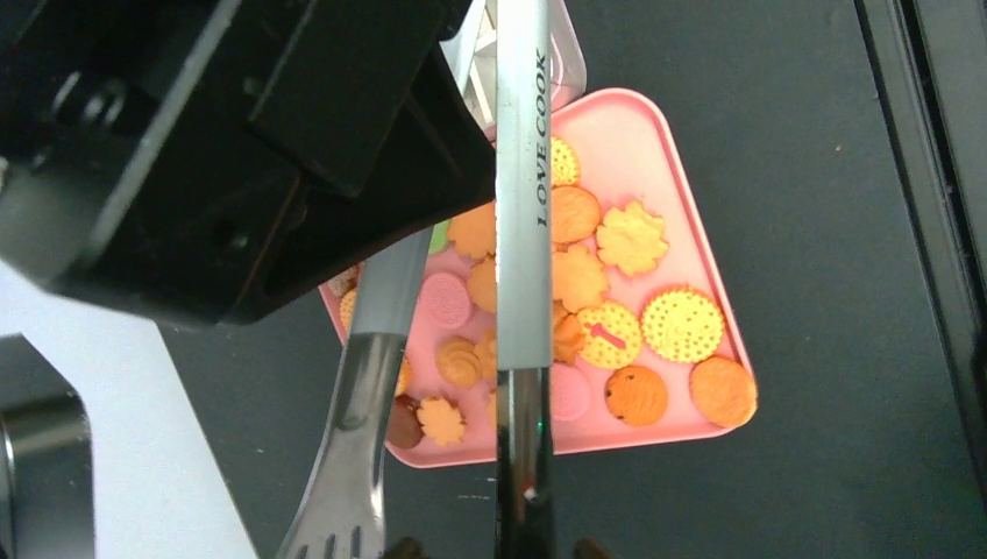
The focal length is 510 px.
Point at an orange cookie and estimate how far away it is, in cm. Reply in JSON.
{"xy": [636, 395], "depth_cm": 33.2}
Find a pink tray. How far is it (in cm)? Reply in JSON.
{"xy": [611, 125], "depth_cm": 29.9}
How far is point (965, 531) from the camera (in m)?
0.275
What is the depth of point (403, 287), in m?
0.132
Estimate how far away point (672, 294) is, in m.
0.301
